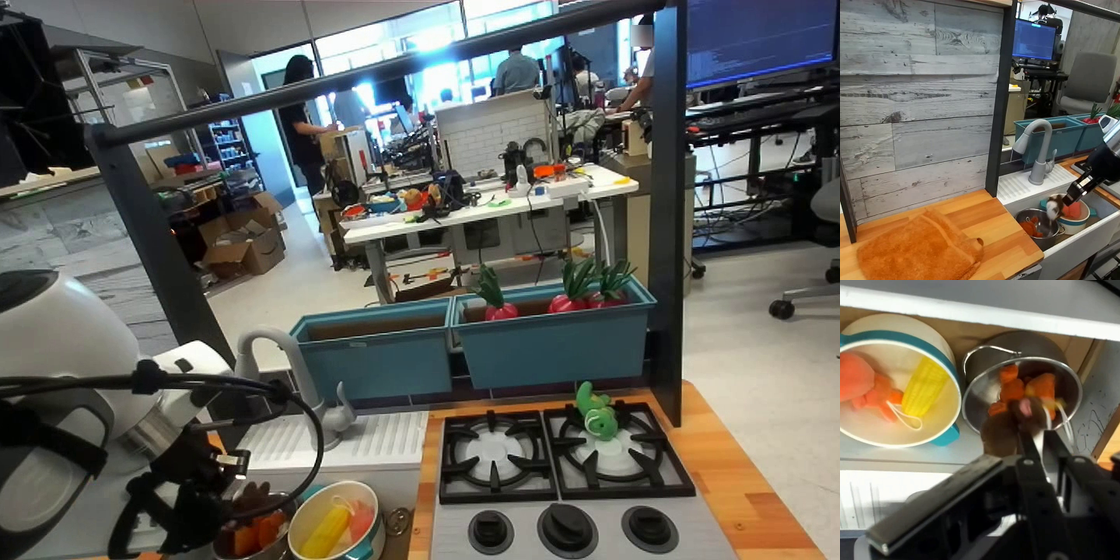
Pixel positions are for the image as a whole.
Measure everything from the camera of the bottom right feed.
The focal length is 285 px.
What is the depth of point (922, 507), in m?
0.094
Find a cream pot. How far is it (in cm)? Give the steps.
Pixel: (898, 324)
Endpoints: (867, 316), (896, 447)
Apparent span = √((896 - 867)² + (447 - 316)²) = 134 px
Physical span ≈ 12.4 cm
Depth = focal length × physical span / apparent span = 285 × 12.4 / 134 = 26.4 cm
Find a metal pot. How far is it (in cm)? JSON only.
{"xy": [1040, 347], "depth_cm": 27.4}
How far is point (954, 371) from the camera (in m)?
0.248
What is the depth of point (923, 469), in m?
0.283
